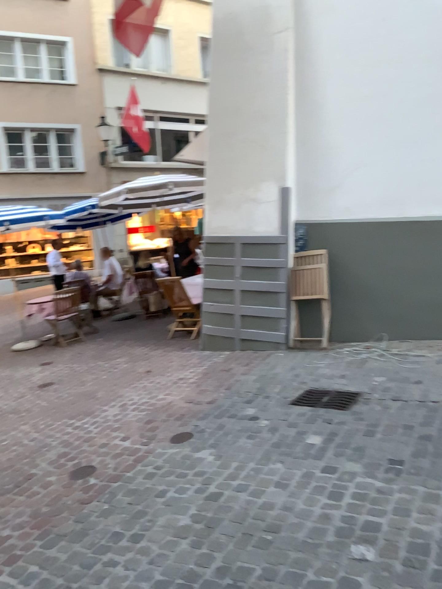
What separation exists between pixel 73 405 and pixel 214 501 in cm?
240

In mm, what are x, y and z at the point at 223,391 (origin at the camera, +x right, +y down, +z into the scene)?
(29, 911, 4336)

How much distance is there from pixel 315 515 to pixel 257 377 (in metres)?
2.23

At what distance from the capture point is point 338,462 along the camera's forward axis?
9.20 feet

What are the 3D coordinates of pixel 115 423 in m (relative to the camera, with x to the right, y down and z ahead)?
(-0.85, 1.10, 3.98)

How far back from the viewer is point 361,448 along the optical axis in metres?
2.93

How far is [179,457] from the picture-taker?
3.19 meters

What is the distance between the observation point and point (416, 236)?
15.6 ft

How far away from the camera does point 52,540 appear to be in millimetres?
2504

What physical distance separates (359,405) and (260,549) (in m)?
1.67

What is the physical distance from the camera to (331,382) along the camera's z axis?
418 cm

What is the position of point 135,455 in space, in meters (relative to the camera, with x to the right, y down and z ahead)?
(-0.57, 1.14, 3.33)

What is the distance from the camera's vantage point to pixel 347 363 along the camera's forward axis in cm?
458

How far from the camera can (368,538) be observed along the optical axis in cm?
213

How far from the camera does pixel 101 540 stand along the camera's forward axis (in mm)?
2434

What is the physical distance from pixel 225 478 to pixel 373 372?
1.94 meters

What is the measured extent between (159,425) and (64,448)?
0.71 metres
